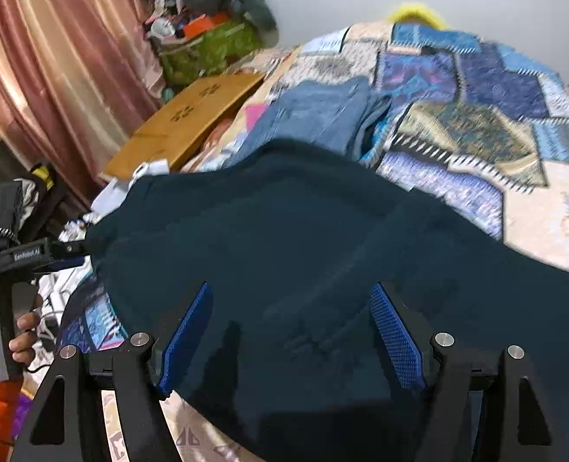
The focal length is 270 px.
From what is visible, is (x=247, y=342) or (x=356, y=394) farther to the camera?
(x=247, y=342)

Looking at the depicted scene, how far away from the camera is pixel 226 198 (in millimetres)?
274

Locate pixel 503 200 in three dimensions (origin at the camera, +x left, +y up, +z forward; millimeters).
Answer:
(-257, 33, 237)

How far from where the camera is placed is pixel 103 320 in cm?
18.7

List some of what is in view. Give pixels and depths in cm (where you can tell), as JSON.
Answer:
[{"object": "striped curtain", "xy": [38, 40]}, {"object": "patchwork quilt", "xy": [558, 209]}, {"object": "flat cardboard box", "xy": [194, 122], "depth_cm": 64.6}, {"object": "dark teal pants", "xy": [341, 270], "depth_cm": 16.1}]

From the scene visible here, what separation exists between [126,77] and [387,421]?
1.847 metres

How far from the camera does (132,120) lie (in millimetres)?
1372

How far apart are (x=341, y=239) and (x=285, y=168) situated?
0.356 feet

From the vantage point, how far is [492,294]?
0.122 m

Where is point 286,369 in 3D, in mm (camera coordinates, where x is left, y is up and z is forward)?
(-1, -72, 127)

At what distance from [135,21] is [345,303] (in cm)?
201.9

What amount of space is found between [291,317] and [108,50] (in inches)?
71.23

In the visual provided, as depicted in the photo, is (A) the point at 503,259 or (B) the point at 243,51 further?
(B) the point at 243,51

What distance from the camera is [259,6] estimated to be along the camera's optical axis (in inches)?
45.76

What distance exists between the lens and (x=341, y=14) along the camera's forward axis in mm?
1113

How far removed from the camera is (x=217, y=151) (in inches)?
19.35

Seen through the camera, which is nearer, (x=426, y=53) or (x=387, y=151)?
(x=387, y=151)

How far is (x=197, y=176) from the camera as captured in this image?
356mm
